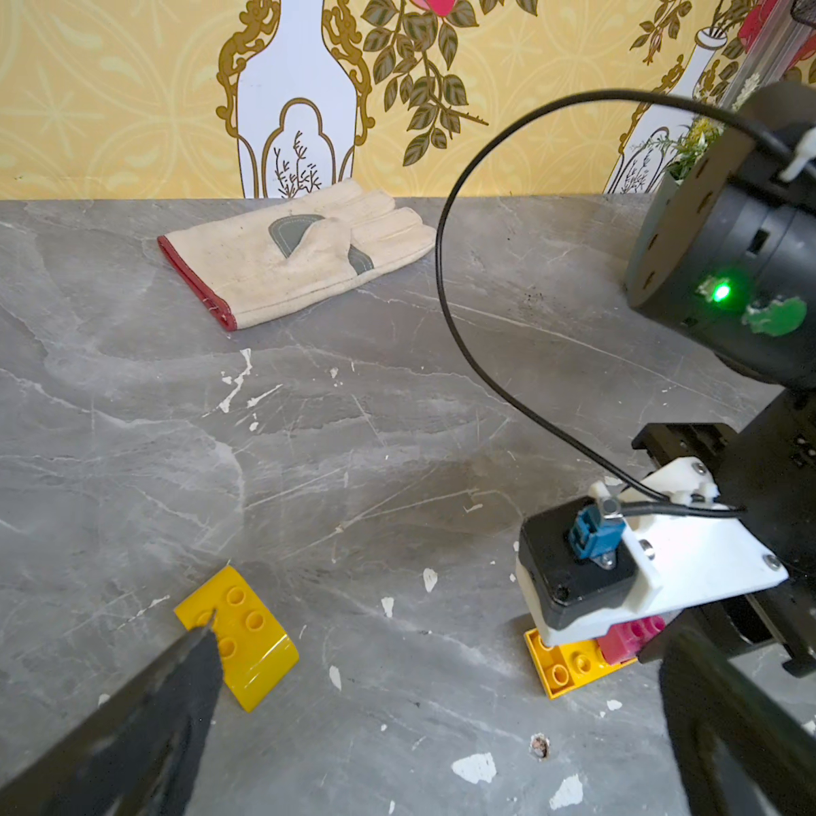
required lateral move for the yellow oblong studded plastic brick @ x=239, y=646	left
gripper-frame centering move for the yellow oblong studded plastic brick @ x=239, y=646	left 9.5cm; down 11.5cm
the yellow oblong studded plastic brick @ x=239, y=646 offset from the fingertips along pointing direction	8.4cm
